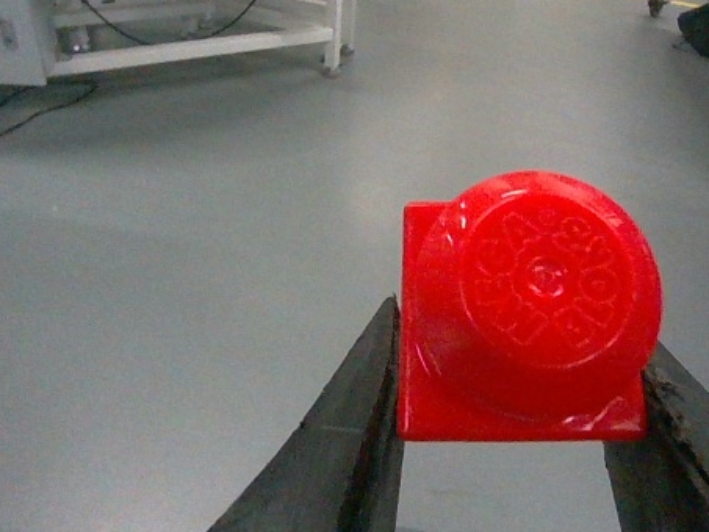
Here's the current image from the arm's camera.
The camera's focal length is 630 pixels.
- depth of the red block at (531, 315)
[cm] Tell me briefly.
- Its depth is about 6.8 cm.
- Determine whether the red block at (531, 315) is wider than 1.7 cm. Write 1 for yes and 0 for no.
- 1
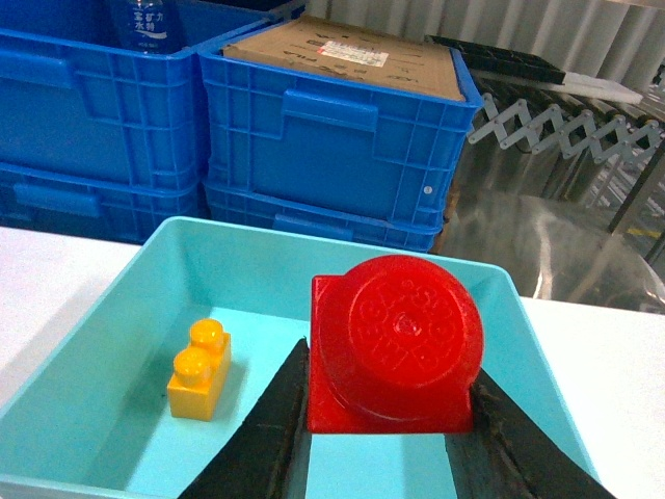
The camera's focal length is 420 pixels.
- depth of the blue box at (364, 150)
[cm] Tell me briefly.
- Its depth is about 48.0 cm.
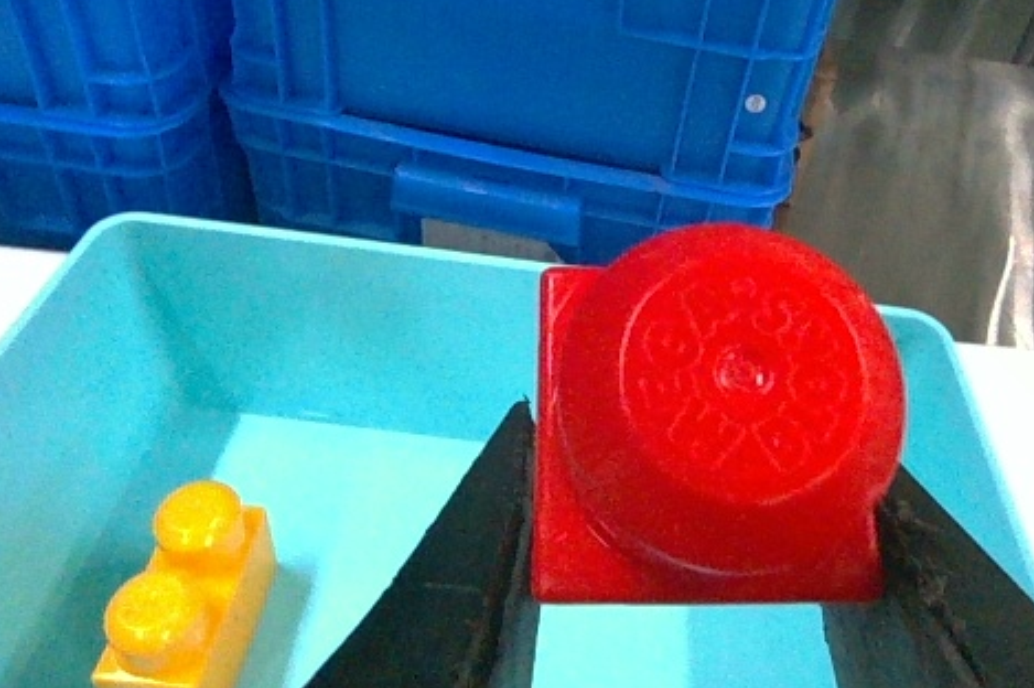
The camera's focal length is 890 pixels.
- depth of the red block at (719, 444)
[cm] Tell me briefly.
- Its depth is about 6.9 cm.
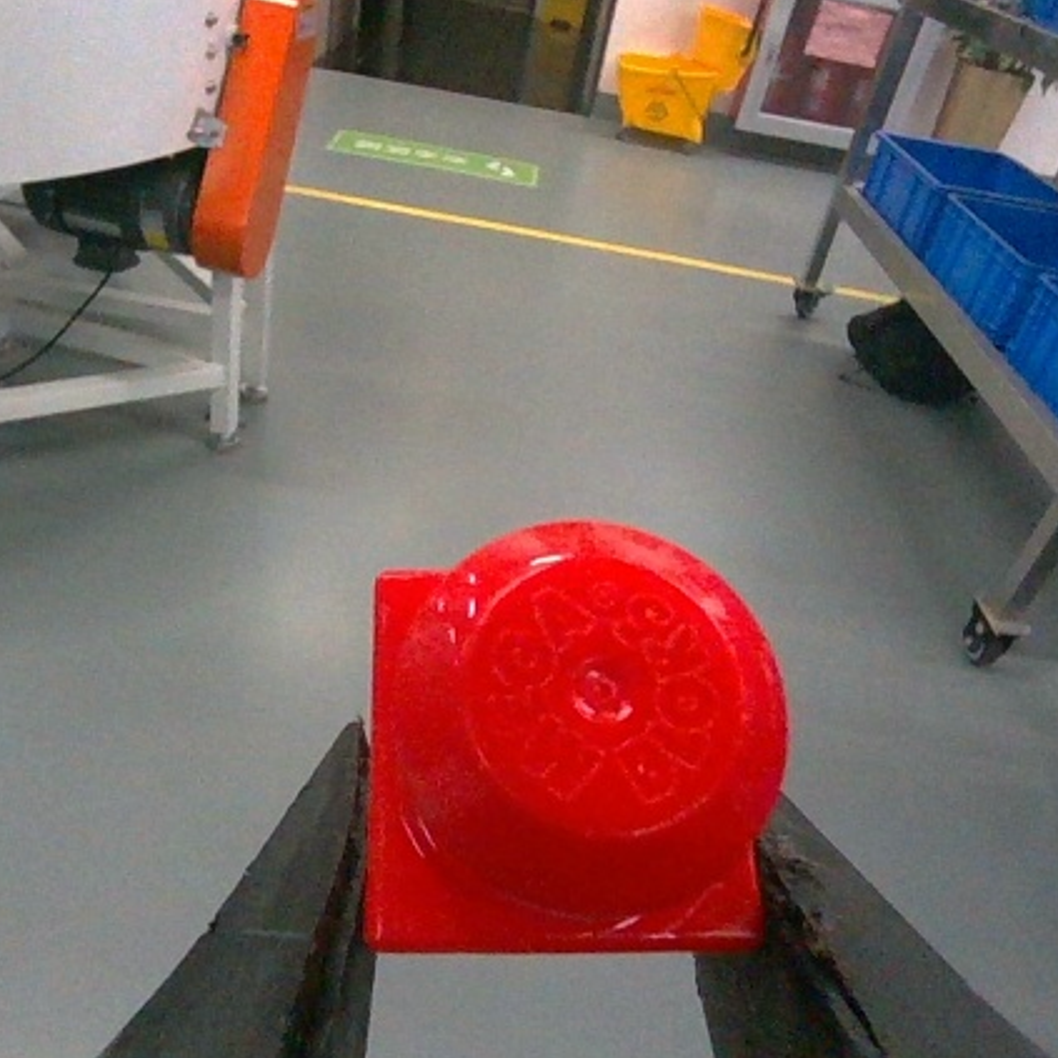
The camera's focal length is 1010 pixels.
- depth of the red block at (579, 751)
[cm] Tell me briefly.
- Its depth is about 6.8 cm.
